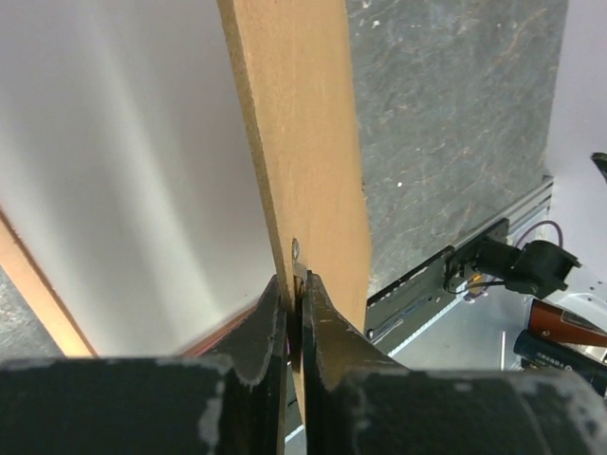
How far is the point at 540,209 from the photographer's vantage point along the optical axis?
900mm

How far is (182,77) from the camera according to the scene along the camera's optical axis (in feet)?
1.081

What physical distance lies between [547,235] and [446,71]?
60.6cm

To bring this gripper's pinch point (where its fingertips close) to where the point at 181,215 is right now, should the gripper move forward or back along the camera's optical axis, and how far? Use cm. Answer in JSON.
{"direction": "forward", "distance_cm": 21.4}

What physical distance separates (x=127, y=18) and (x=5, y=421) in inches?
12.91

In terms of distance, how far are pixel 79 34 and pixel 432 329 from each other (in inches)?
26.47

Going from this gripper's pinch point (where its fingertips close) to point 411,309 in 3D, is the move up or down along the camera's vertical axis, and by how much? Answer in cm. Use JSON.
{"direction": "down", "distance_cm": 11.3}

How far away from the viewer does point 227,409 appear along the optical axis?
0.034 m

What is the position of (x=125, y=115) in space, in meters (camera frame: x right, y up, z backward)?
(-0.135, 0.085, -0.310)

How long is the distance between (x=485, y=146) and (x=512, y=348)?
24.44 inches

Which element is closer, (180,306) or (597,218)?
(180,306)

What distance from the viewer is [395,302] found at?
63.1 centimetres

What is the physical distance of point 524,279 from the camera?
654mm

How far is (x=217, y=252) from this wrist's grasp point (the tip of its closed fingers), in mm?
261

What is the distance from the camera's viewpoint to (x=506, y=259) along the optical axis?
0.700 metres

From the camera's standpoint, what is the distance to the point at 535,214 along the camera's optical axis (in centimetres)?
89.1

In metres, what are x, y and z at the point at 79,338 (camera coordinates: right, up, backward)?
(-0.181, -0.090, -0.327)

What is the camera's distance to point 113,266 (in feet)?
1.104

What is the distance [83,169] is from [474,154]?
0.570 meters

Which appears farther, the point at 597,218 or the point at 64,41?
the point at 597,218

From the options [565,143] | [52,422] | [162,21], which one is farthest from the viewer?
[565,143]

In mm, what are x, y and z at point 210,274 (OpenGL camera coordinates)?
(-91, -46, -400)

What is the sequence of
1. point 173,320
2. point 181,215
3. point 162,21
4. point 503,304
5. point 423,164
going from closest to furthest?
1. point 162,21
2. point 181,215
3. point 173,320
4. point 423,164
5. point 503,304

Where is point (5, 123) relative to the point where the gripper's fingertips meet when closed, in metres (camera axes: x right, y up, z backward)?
(-0.192, 0.087, -0.116)

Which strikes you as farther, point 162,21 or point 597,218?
point 597,218

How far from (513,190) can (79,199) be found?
754mm

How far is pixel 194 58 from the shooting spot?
0.331 metres
